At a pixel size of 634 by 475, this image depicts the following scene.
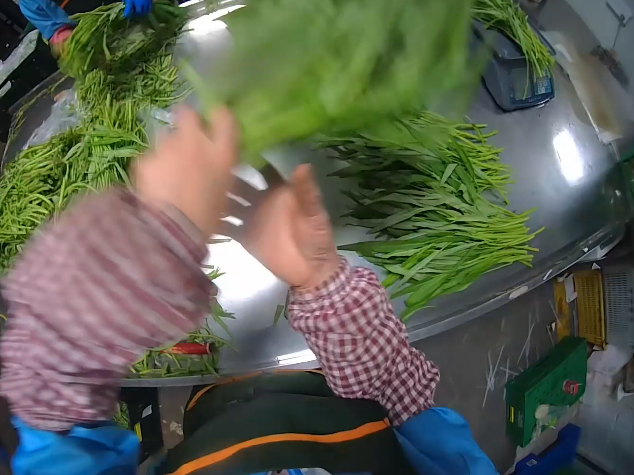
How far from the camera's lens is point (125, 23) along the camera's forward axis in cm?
48.2

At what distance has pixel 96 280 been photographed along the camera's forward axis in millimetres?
126

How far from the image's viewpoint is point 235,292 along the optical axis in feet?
1.83

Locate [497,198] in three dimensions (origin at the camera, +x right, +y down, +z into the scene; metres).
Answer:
(0.442, -0.086, 0.601)

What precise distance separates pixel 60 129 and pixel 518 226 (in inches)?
53.42

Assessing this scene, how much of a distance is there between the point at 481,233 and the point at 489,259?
0.203ft

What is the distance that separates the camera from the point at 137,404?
102.3 centimetres

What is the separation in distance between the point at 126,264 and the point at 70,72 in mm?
730

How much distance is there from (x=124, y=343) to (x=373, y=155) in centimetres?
57.4

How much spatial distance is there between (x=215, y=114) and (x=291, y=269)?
15.3cm

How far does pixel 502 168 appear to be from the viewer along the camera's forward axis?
1.901 feet

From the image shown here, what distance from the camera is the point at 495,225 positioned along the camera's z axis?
1.809 ft

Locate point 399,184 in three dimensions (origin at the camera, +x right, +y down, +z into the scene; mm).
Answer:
(162, -99, 546)

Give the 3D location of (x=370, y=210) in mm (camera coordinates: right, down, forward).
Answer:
(108, -53, 576)

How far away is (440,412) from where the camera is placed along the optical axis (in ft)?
0.88

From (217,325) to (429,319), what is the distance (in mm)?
429

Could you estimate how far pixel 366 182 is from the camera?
23.35 inches

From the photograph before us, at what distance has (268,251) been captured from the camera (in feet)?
0.89
